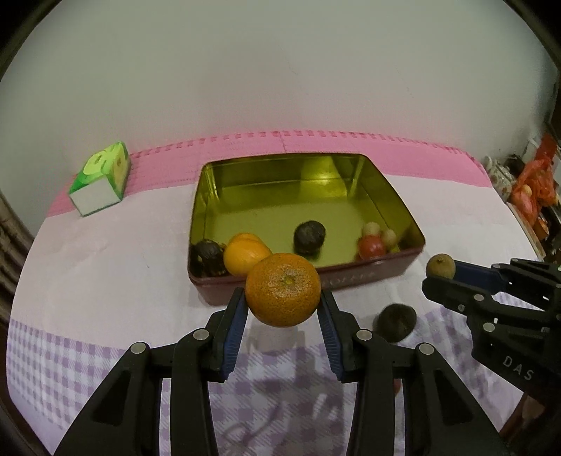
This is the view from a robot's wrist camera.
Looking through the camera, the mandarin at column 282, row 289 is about 104 millimetres away.
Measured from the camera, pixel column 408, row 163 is 384 millimetres away.
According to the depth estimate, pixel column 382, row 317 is 176 millimetres from the camera.
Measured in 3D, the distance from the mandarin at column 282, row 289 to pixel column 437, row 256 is 116 millimetres.
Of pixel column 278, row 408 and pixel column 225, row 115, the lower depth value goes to pixel column 278, row 408.
